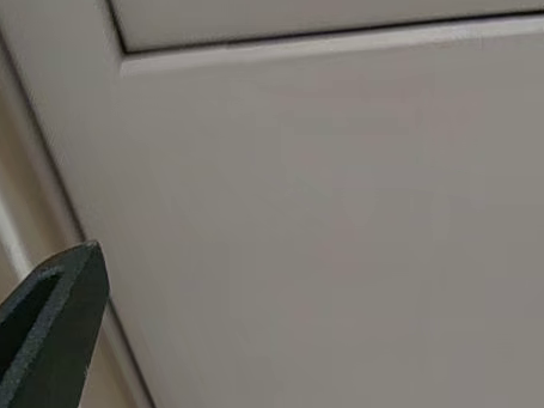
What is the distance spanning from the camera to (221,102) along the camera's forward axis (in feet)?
1.31

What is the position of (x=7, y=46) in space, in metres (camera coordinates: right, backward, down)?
(-0.121, -0.383, -0.072)

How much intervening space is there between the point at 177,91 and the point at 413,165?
128 millimetres

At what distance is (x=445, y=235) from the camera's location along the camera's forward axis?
45.0 cm

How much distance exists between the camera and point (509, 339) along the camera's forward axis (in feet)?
1.66

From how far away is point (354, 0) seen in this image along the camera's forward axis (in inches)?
15.10

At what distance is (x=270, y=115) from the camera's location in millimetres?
402

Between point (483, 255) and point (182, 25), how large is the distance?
215mm

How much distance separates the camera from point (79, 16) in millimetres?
372

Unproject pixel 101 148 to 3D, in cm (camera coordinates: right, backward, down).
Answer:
(-8.7, -41.5, -2.7)

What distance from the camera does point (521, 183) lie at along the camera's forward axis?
42.8 centimetres

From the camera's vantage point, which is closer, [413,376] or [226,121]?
[226,121]

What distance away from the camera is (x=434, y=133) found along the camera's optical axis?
1.341 feet

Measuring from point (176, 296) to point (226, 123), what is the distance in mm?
126

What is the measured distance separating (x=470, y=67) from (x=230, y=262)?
17.6 cm

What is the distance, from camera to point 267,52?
0.38 m

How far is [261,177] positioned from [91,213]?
0.10 metres

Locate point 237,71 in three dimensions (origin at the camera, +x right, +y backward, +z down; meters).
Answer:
(-0.016, -0.387, -0.062)

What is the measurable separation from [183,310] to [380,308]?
4.85 inches
